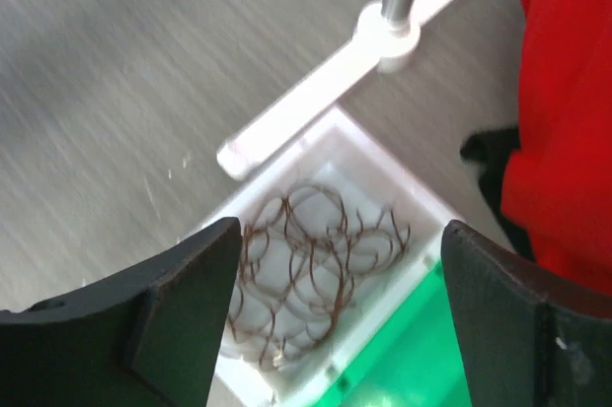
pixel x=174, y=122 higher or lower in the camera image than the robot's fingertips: higher
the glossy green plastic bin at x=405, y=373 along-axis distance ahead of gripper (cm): 0.9
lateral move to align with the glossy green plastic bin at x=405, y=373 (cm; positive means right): +4.8
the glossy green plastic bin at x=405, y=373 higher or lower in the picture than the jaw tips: lower
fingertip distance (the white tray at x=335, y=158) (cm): 19.3
